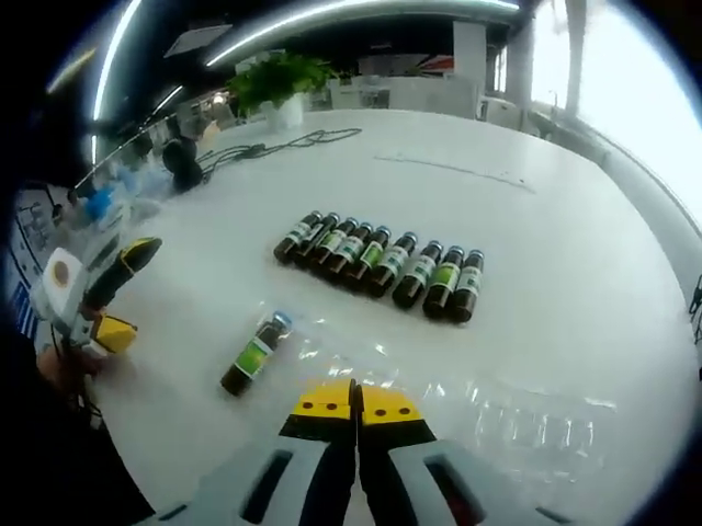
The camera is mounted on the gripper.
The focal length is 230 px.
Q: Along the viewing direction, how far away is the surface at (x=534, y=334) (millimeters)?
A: 143 mm
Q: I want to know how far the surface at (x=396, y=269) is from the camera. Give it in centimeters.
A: 18.0 cm
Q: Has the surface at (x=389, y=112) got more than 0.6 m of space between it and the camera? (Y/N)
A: Y
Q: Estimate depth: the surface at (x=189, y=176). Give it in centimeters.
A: 40.1 cm
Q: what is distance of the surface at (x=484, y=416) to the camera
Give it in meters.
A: 0.111 m
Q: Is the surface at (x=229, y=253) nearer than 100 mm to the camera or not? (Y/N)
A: N
